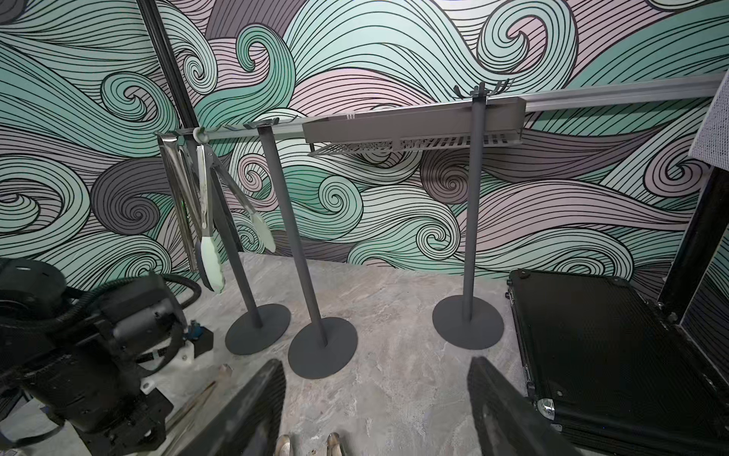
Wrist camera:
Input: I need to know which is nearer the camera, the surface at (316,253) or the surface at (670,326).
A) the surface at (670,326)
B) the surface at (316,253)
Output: A) the surface at (670,326)
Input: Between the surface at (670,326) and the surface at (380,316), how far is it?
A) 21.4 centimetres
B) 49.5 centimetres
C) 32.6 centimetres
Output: B) 49.5 centimetres
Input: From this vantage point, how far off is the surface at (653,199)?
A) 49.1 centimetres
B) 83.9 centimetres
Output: A) 49.1 centimetres
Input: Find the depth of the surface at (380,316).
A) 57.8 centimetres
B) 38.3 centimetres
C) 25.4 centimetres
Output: A) 57.8 centimetres
